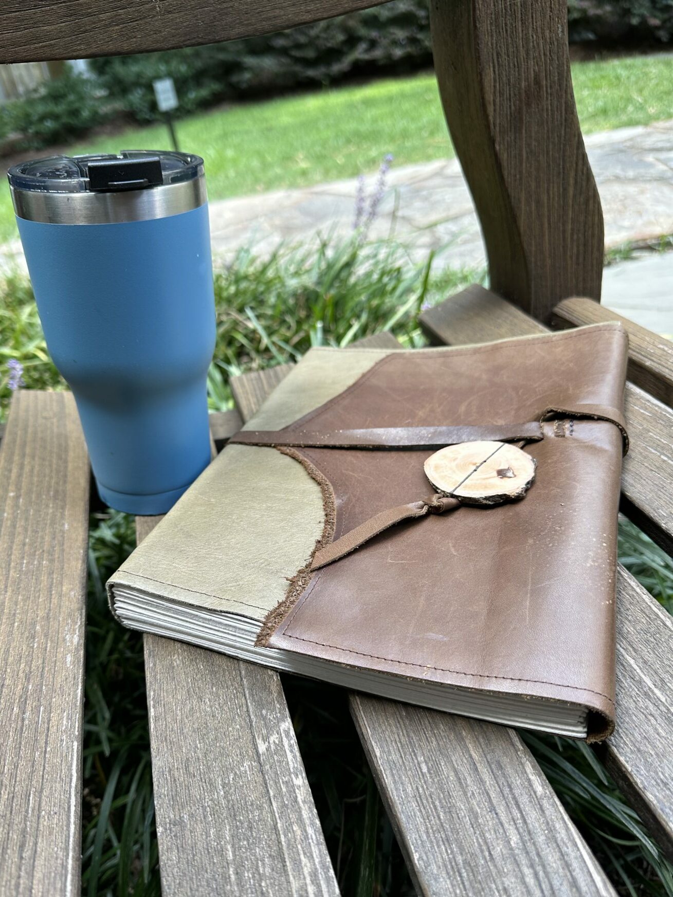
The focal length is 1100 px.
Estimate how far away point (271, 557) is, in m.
0.53
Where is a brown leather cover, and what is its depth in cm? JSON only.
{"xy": [475, 558], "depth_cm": 50.7}
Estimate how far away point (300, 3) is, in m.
0.59
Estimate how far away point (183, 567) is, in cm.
53.0
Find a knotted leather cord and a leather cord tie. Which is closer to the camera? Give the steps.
Knotted leather cord: at (379, 527), depth: about 52.5 cm
Leather cord tie: at (393, 437), depth: about 60.6 cm
Compare the depths: 52.5 < 60.6
Closer to the camera: knotted leather cord
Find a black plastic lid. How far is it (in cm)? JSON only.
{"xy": [106, 171], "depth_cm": 52.8}
